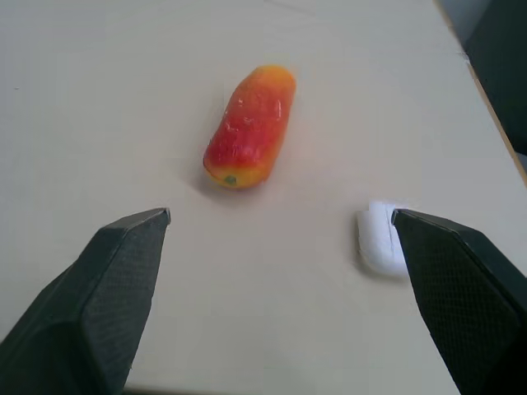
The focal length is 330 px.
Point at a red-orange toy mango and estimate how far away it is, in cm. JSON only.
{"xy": [248, 127], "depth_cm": 22.7}
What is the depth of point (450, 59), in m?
0.451
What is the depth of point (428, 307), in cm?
8.0
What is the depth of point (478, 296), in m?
0.064
